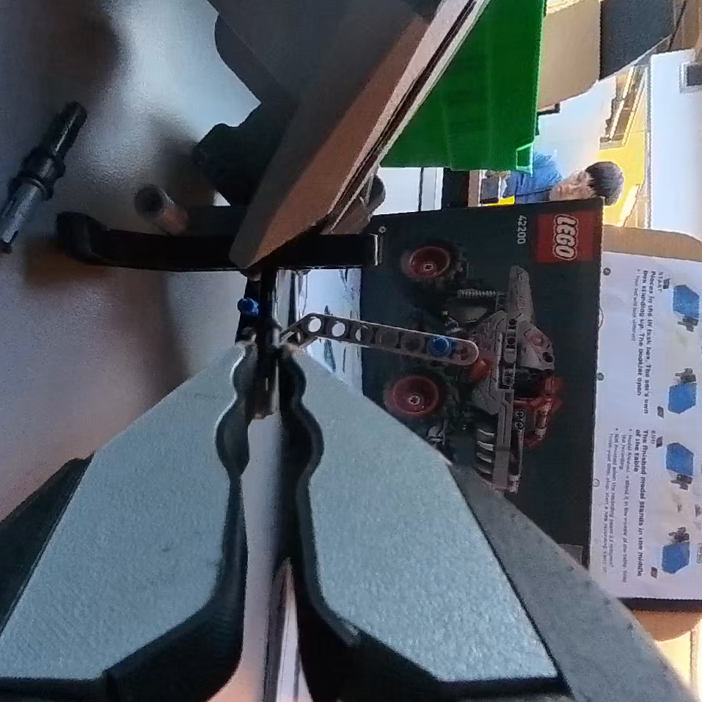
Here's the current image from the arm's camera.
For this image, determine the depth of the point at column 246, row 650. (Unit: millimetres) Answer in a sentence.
The point at column 246, row 650 is at a depth of 225 millimeters.
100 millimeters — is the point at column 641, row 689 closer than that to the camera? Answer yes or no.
yes
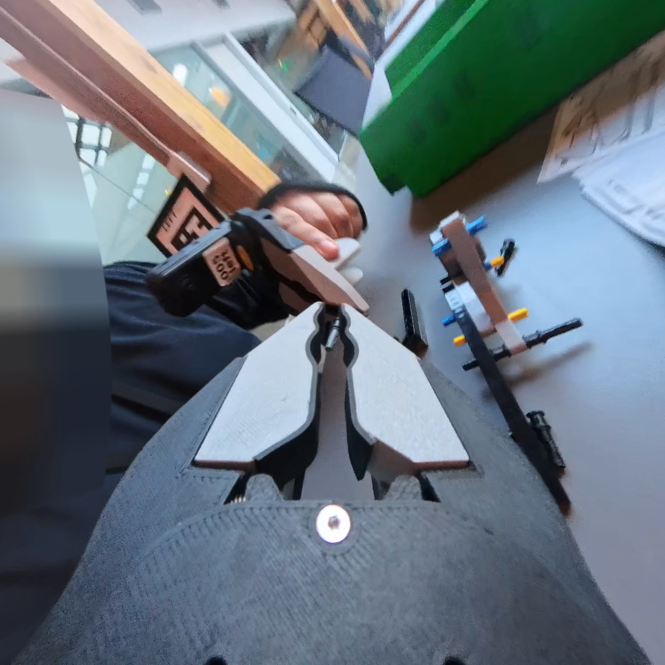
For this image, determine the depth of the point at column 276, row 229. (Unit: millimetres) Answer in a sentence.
The point at column 276, row 229 is at a depth of 198 millimeters.
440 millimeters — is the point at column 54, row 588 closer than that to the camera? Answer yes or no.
yes
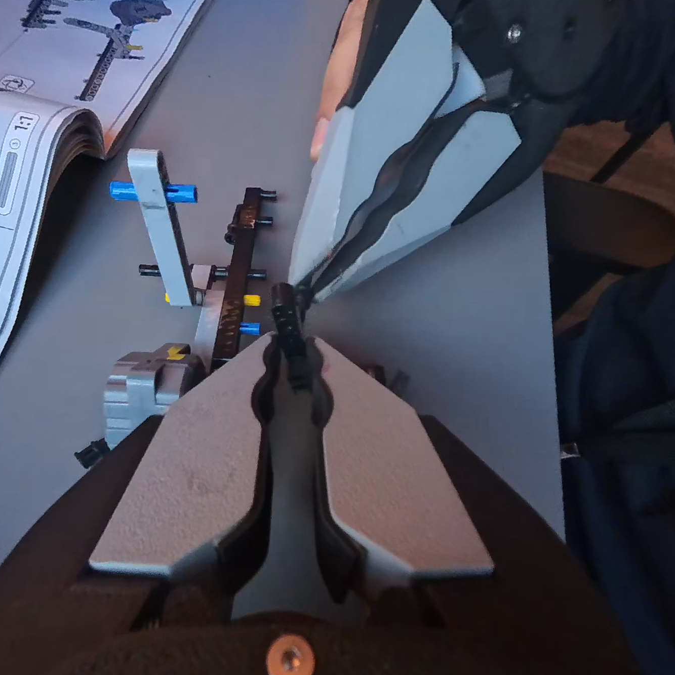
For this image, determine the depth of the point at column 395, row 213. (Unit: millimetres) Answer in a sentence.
The point at column 395, row 213 is at a depth of 165 millimeters.
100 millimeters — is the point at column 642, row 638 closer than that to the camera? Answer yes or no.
no
